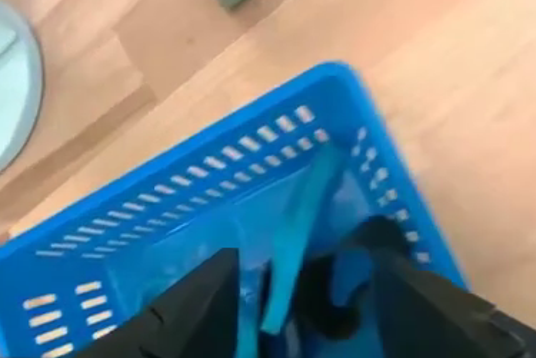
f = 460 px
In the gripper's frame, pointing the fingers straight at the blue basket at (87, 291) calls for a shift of 8.7 cm to the left and 5.6 cm down.
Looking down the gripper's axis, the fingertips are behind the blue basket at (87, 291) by 7.9 cm.
